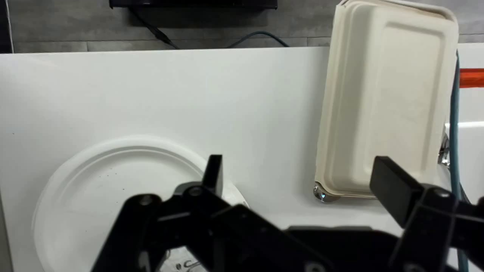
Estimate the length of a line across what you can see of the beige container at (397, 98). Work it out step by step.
Actual span ≈ 14.1 cm
Edges: (324, 95), (449, 111)
Apparent span = √((449 - 324)² + (111 - 95)²) = 126 px
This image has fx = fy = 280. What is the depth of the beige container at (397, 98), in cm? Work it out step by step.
Depth = focal length × actual span / apparent span = 280 × 14.1 / 126 = 31.3 cm
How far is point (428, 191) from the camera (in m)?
0.12
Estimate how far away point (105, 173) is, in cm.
33.2
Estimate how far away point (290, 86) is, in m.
0.36
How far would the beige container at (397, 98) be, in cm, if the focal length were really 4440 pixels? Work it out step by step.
Depth = focal length × actual span / apparent span = 4440 × 14.1 / 126 = 496.9 cm
